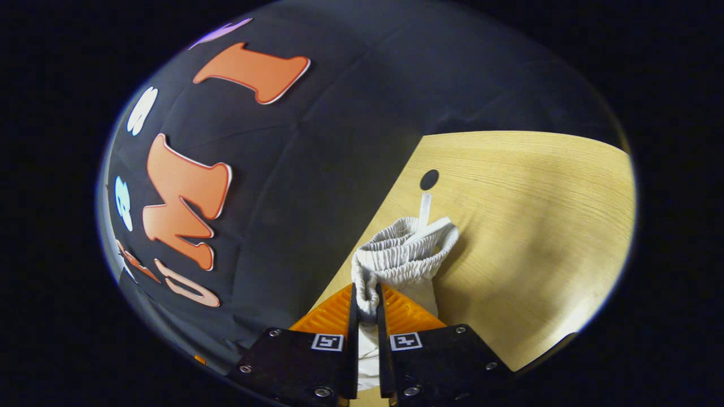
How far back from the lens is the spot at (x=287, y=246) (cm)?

Around 53.2cm.

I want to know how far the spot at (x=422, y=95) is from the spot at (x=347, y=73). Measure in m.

It comes to 0.237m.

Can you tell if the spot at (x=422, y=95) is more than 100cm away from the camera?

nope

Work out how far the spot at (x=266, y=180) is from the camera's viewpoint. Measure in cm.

Roughly 43.4cm from the viewpoint.

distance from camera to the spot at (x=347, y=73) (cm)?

It's roughly 37.6cm from the lens.

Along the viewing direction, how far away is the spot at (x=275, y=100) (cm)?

I'd estimate 35.3cm.

